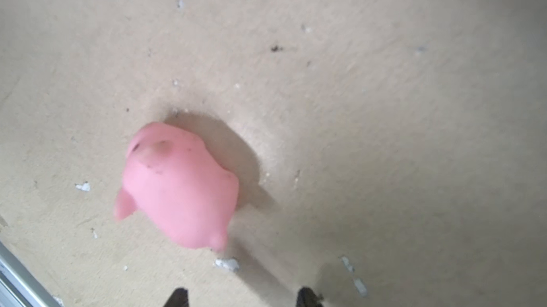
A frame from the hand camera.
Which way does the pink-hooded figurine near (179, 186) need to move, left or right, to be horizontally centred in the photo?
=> right
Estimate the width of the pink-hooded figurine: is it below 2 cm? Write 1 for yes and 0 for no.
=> 0
